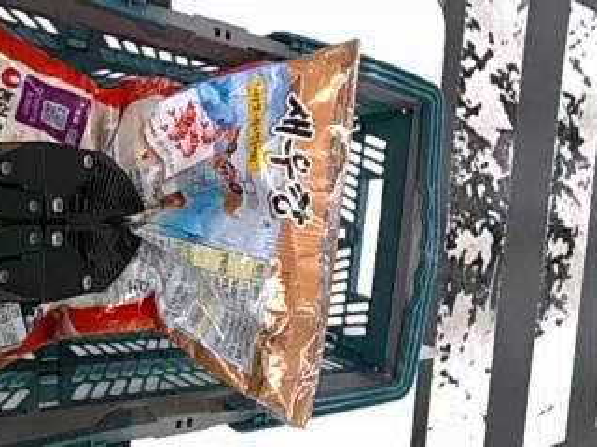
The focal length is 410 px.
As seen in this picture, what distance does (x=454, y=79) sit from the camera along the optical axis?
5.364 feet

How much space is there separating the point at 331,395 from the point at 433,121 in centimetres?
18.1

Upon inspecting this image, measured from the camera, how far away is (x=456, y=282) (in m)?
1.743

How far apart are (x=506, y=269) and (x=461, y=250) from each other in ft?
1.112

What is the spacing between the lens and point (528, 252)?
79.24 inches

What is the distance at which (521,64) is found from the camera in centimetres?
185.9

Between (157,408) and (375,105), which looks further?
(375,105)

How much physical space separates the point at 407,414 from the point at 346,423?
97 millimetres

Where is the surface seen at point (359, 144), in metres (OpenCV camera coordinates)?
(0.047, -0.063, 0.328)

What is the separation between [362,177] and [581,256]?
243.7 centimetres

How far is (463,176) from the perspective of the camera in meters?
1.710

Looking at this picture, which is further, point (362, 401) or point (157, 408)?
point (362, 401)

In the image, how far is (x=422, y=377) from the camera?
1.678 meters

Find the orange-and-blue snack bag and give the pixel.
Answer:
(260, 176)

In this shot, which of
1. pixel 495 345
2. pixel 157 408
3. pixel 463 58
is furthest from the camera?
pixel 495 345

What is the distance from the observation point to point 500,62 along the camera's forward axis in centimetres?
178.0

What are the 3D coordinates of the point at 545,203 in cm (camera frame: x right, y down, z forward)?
(118.8, -9.5, 205.4)

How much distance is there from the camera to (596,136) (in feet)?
7.395
